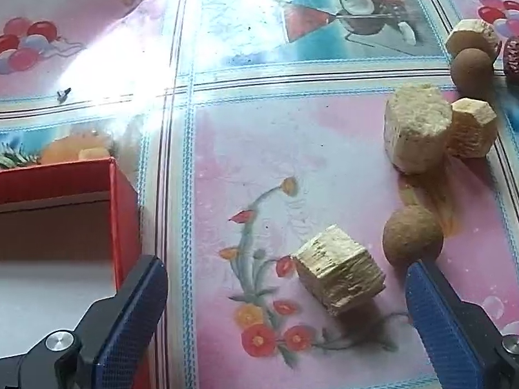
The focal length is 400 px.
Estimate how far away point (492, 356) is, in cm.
7.0
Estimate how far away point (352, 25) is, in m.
0.203
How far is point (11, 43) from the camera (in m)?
0.191
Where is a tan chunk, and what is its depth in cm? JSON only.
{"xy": [341, 274], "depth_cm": 11.8}
